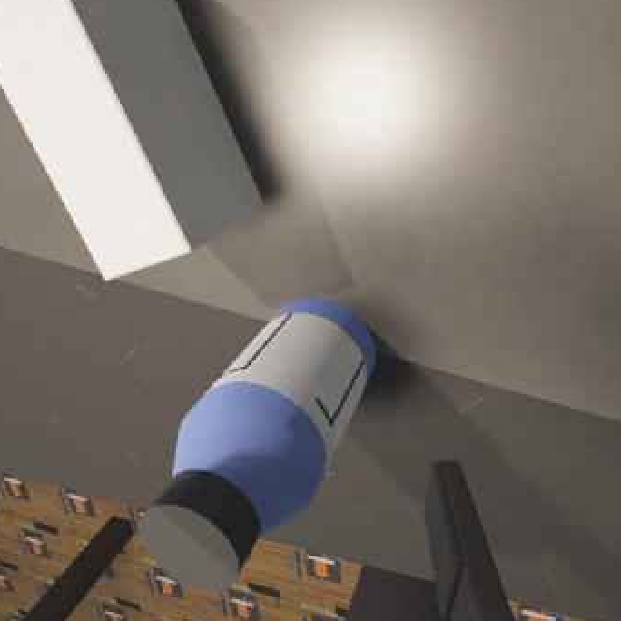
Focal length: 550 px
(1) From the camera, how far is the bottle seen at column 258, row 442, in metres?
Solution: It's 0.16 m away.
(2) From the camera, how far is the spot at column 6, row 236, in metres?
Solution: It's 0.28 m away.
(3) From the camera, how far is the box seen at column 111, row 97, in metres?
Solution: It's 0.16 m away.
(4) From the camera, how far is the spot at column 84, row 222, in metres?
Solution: It's 0.18 m away.
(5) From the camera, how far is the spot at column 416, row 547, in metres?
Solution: It's 0.27 m away.
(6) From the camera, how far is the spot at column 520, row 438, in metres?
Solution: It's 0.23 m away.
